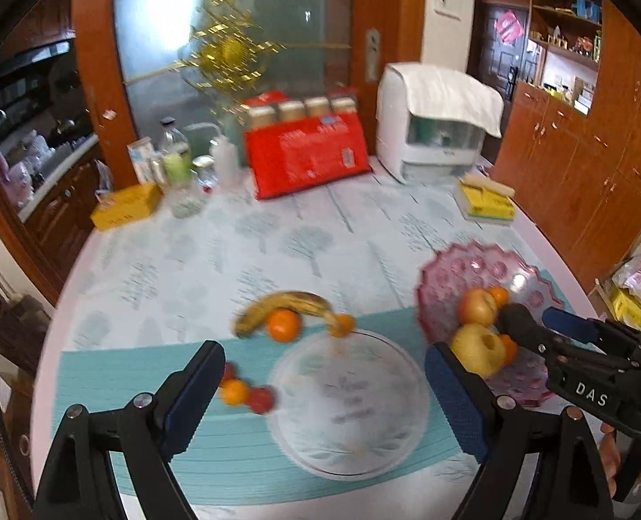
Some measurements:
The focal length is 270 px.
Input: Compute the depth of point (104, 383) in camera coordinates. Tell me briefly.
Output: Close to 287 mm.
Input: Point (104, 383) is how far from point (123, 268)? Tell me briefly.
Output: They're about 245 mm apart.
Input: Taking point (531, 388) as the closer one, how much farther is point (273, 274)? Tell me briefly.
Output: By about 197 mm.
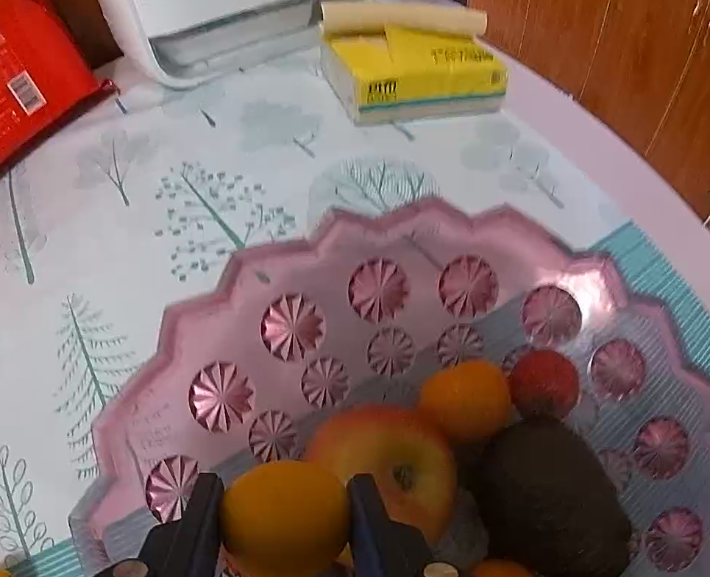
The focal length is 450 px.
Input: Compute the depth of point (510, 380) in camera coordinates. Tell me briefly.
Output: Close to 185 mm.
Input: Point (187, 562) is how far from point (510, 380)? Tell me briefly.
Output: They're about 152 mm apart.
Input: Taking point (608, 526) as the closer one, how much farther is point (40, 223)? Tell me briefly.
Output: By about 157 mm.
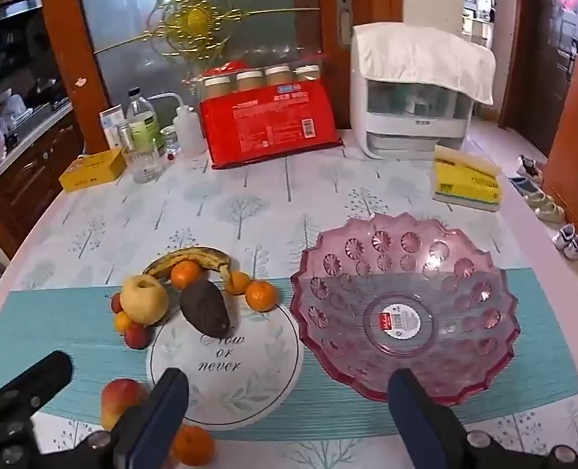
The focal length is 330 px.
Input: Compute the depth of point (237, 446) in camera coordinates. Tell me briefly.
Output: Close to 293 mm.
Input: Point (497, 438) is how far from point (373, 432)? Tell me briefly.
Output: They're about 153 mm apart.
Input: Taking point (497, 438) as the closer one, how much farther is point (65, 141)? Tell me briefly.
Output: By about 1328 mm.
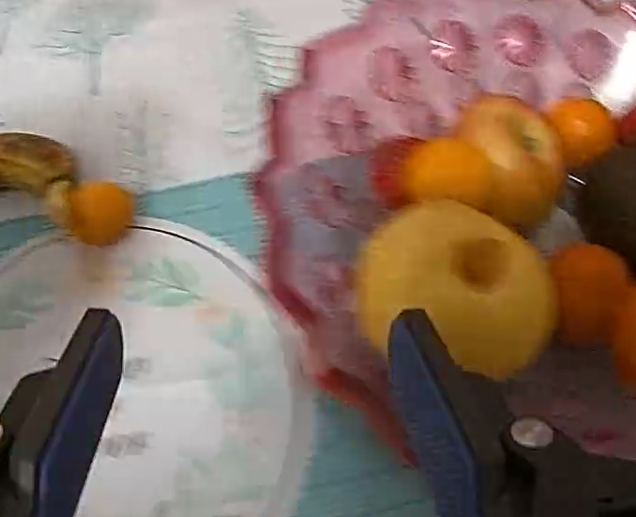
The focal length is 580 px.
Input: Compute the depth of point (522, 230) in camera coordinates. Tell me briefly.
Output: Close to 251 mm.
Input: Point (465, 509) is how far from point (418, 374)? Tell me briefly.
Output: They're about 31 mm apart.
